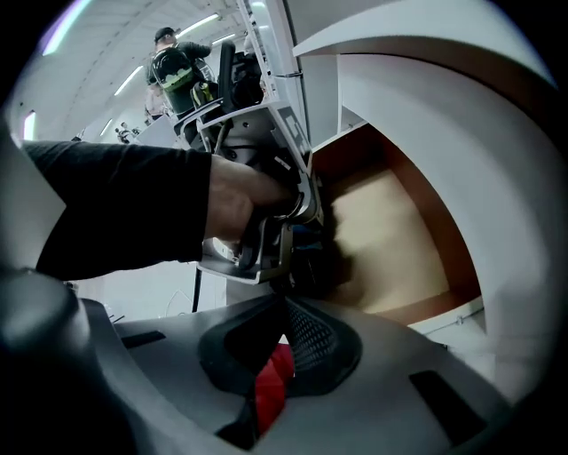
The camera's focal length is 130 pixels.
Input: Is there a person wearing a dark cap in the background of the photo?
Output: Yes, a person in a dark cap stands near the top left.
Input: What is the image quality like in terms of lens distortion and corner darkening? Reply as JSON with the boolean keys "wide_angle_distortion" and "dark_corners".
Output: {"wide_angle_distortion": true, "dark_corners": true}
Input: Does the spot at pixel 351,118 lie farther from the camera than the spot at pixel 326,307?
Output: yep
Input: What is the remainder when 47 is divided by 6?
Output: 5
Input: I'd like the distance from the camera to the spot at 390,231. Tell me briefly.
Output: 192 mm, roughly.
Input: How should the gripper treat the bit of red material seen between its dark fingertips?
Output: It should close on it gently and avoid yanking, in case it is attached to something.
